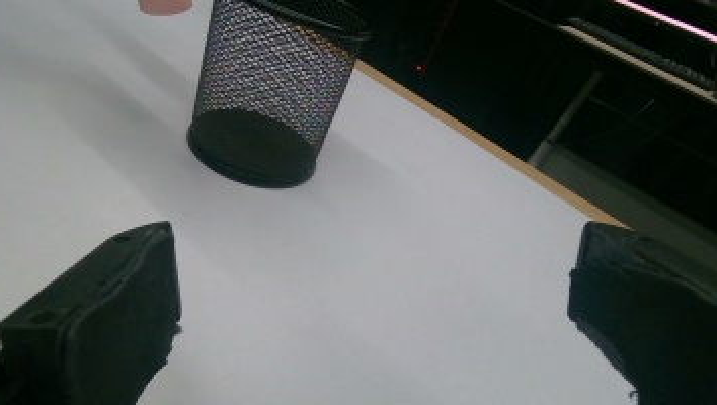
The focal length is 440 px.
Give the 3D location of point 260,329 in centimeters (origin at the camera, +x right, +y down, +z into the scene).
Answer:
(-4.0, 5.1, 17.6)

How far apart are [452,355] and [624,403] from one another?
96mm

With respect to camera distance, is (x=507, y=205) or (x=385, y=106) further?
(x=385, y=106)

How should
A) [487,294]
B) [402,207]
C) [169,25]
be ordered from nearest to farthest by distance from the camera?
[487,294] → [402,207] → [169,25]

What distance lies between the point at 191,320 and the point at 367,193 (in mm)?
155

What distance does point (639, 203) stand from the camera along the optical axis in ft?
5.102

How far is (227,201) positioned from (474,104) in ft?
5.572

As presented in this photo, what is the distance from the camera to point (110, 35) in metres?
0.339

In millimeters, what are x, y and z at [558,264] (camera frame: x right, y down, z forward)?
(140, 43, 315)

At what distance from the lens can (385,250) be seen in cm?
25.3

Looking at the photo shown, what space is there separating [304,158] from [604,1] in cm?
153.8

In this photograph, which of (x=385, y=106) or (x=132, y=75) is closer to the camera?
(x=132, y=75)

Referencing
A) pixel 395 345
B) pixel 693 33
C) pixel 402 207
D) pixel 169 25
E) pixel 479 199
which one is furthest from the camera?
pixel 693 33

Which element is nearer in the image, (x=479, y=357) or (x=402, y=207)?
(x=479, y=357)

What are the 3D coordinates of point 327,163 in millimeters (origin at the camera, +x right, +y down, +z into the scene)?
(-22, -28, 308)

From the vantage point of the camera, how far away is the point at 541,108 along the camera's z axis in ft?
5.293

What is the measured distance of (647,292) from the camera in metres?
0.071

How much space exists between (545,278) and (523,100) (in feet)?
4.951

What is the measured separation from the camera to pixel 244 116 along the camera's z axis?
23.2 cm

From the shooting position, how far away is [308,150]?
0.262 meters

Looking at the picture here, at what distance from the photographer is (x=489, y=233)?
31.4 centimetres

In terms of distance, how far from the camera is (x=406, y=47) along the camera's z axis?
75.34 inches

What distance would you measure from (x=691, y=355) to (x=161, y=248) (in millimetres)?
86
